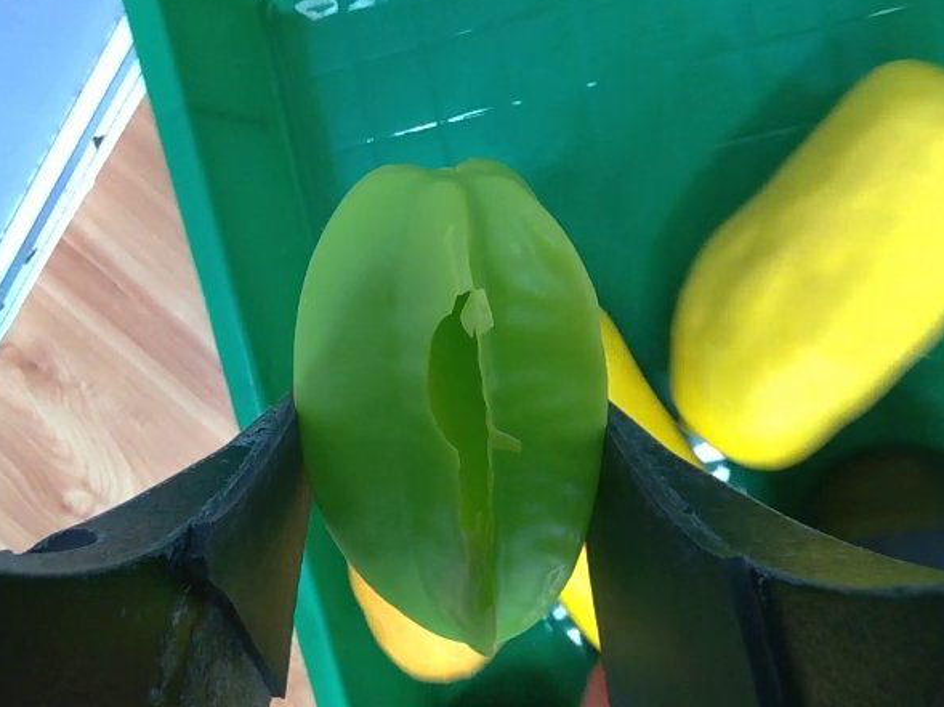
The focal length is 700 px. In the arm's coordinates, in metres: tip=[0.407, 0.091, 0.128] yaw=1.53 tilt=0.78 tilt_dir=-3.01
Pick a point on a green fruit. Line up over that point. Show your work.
Green fruit: pixel (447, 329)
Going straight down, the gripper lands at: (451, 409)
Offset right in the picture ≈ 0.006 m
Offset up in the picture ≈ 0.022 m
Picture right, in the arm's axes = (cos(yaw), sin(yaw)) = (cos(1.53), sin(1.53)) = (0.041, 0.999)
Picture up, in the arm's axes = (-sin(yaw), cos(yaw)) = (-0.999, 0.041)
Move = offset right × picture right + offset up × picture up = 0.006 × (0.041, 0.999) + 0.022 × (-0.999, 0.041) = (-0.022, 0.007) m
New position = tip + move = (0.407, 0.091) + (-0.022, 0.007) = (0.385, 0.098) m
Length of the move = √((-0.022)² + 0.007²) = 0.023 m
Lined up before the move (within 0.02 m)? 0.023 ≥ 0.02, so no
